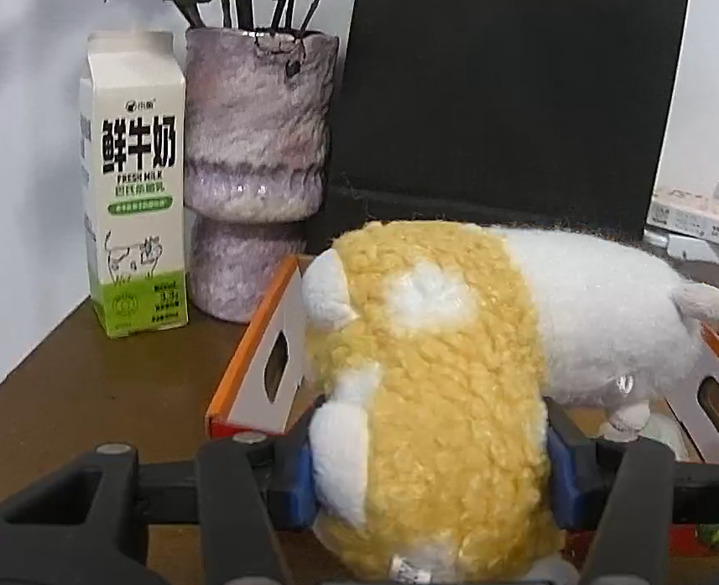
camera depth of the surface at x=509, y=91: 0.433m
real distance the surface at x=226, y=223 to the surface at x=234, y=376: 0.204m
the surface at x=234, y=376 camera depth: 0.317m
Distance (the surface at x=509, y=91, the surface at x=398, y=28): 0.094m
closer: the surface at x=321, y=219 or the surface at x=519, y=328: The surface at x=519, y=328
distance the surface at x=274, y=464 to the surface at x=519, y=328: 0.064m
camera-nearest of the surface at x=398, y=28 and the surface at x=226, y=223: The surface at x=398, y=28
